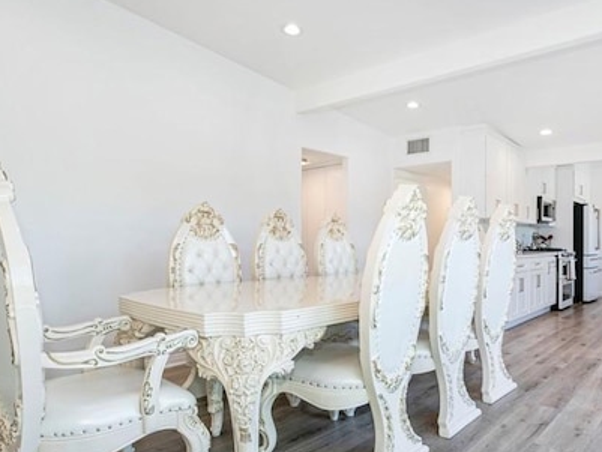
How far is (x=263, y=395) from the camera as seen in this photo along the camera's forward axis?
1.90 m

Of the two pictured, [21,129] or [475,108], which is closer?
[21,129]

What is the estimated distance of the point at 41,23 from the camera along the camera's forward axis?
2953 mm

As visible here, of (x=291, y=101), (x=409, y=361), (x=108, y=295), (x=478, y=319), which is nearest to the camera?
(x=409, y=361)

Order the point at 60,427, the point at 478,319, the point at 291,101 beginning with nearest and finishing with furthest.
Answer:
the point at 60,427
the point at 478,319
the point at 291,101

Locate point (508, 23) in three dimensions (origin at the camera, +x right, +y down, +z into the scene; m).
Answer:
(1.47, -1.42, 3.05)

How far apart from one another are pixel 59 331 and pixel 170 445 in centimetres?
79

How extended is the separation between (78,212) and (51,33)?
115cm

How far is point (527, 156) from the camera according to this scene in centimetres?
647

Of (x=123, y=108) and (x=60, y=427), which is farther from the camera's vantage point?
(x=123, y=108)

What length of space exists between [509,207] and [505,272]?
0.42 m

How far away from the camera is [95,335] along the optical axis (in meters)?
1.88

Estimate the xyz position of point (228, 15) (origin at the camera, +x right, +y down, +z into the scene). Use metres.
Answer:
(-0.50, -1.50, 3.27)

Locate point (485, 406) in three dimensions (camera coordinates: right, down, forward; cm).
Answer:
(111, 109, 248)

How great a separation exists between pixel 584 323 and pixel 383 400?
4749 millimetres

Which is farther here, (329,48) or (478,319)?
(329,48)

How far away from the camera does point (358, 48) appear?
11.8ft

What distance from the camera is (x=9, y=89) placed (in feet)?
9.21

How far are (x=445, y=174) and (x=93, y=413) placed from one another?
610 centimetres

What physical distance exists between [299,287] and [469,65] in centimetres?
221

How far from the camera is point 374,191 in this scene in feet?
19.1

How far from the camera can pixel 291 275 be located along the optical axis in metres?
3.11

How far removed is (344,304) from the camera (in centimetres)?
176
